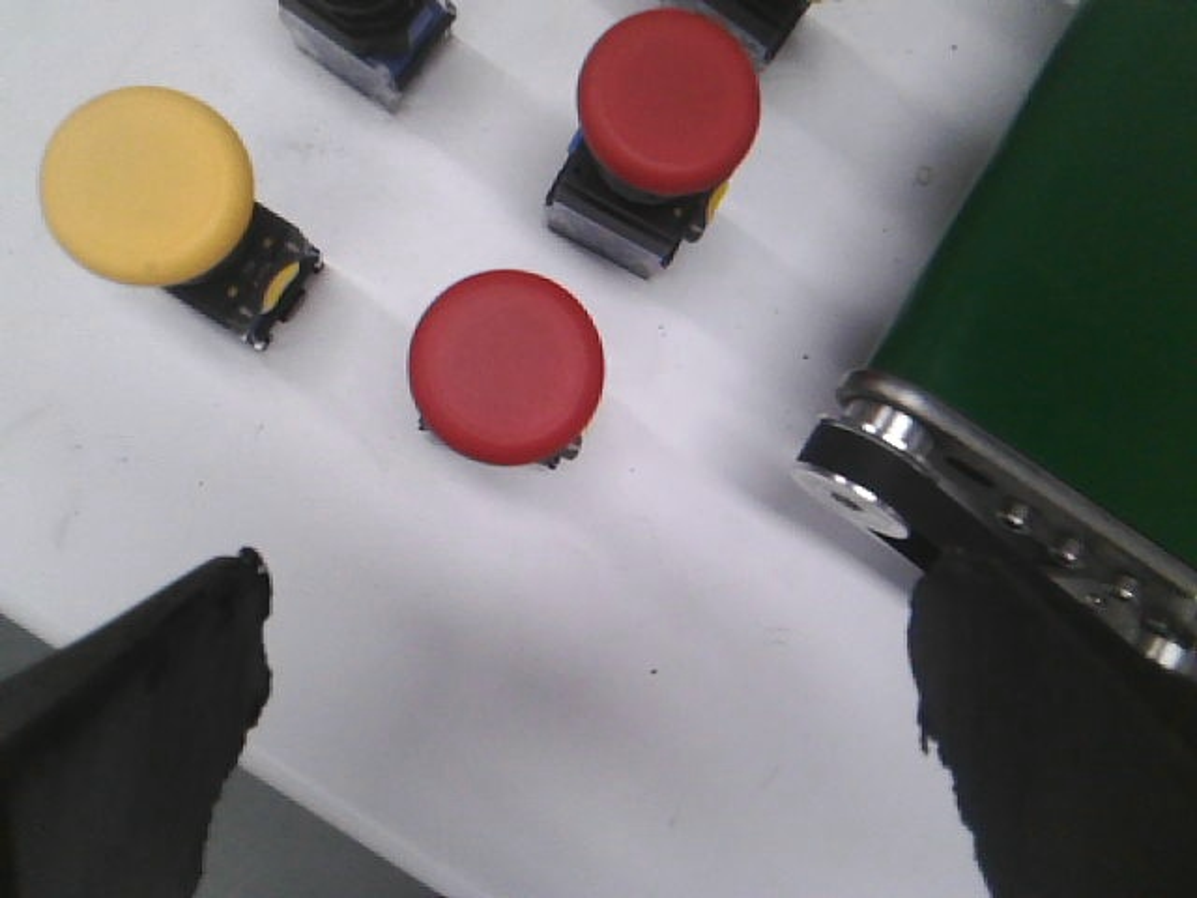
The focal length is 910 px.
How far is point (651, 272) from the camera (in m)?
0.25
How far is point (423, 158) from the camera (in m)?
0.26
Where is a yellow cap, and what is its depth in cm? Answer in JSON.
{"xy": [146, 176], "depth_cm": 17.3}
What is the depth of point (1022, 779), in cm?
8.4
